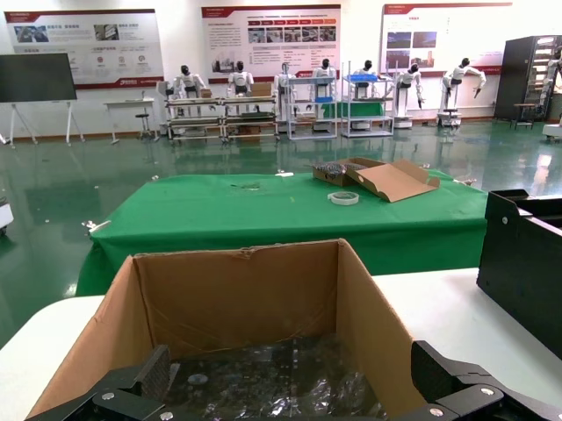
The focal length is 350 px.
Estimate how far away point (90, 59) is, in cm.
634.7
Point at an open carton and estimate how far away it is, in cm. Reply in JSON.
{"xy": [386, 179], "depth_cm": 115.2}
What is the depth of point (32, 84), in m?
5.877
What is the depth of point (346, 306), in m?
0.385
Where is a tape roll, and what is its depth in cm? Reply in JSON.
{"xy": [343, 198], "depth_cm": 108.6}
